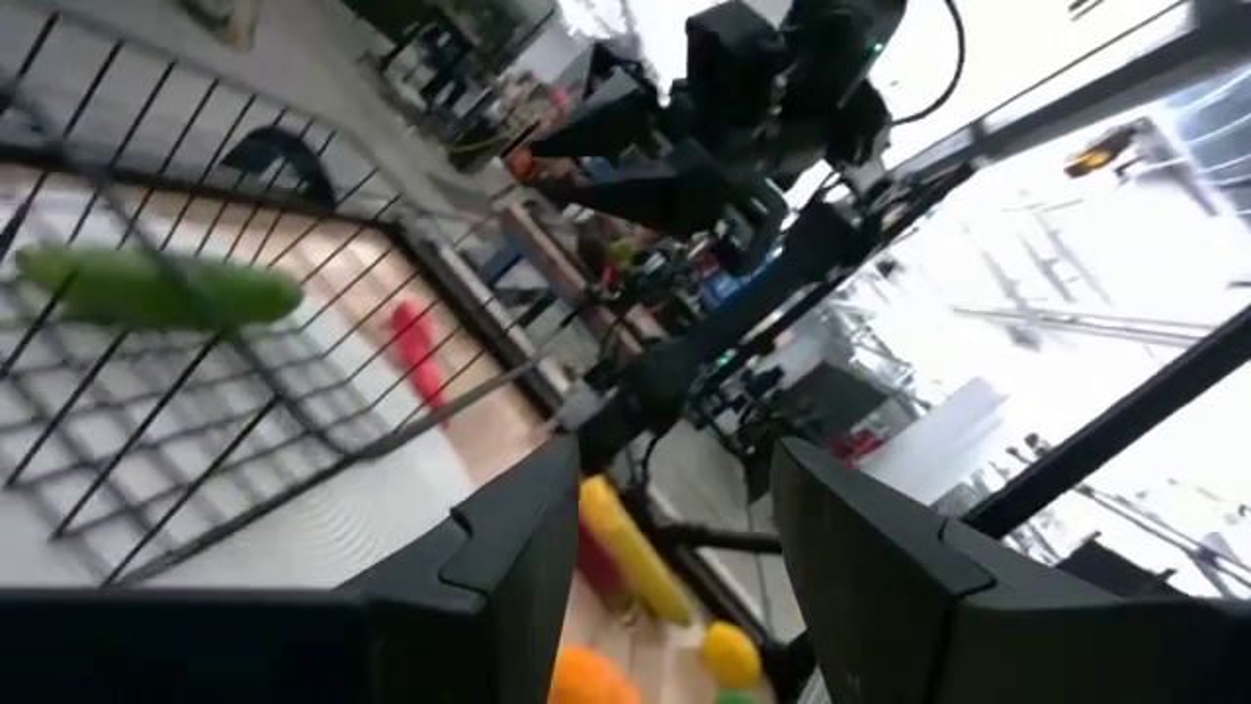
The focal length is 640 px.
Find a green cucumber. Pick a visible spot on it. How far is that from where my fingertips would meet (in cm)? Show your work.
Where the fingertips would meet: pixel (688, 467), depth ≈ 11.0 cm
Green cucumber: pixel (124, 292), depth ≈ 31.3 cm
Ahead = object depth - fingertip depth = 31.3 - 11.0 = 20.3 cm
Right of the fingertips ≈ -26.3 cm
Down from the fingertips ≈ -5.2 cm
Distance = √(ahead² + right² + down²) = √(20.3² + (-26.3)² + (-5.2)²) = 33.6 cm
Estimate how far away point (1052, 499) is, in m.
0.72
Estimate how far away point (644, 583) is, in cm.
62.6
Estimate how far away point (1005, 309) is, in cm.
459.4
